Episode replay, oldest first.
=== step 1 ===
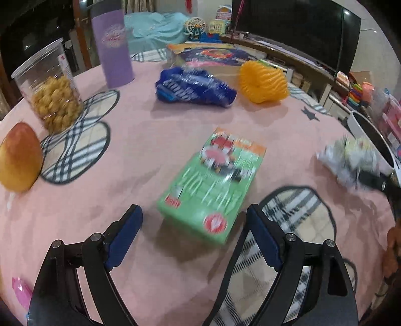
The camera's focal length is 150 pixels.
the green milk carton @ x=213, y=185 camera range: 10.1 cm
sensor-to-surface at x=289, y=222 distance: 11.0 cm
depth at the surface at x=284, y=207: 11.9 cm
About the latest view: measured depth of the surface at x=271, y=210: 11.9 cm
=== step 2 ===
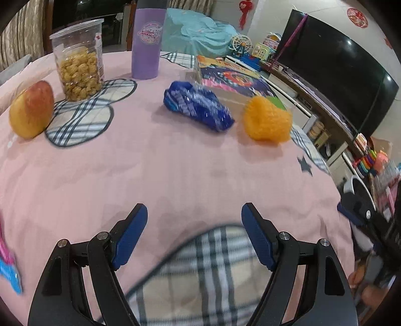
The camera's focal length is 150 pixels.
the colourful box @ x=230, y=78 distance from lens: 26.3 cm
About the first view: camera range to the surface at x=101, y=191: 12.5 cm
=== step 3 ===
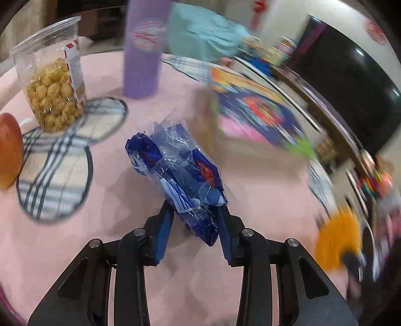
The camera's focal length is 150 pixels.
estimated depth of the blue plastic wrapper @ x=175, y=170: 9.4 cm
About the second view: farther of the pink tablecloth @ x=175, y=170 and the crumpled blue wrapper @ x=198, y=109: the crumpled blue wrapper
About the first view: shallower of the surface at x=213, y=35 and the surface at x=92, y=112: the surface at x=92, y=112
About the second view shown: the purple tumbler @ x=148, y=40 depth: 22.0 cm
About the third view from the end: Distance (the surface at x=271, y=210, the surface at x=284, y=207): 1.5 cm
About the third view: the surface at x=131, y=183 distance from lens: 14.1 cm
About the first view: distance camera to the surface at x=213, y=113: 19.4 cm
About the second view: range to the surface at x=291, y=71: 107.0 cm
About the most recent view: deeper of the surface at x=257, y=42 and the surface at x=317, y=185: the surface at x=257, y=42
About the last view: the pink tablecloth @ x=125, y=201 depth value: 13.0 cm
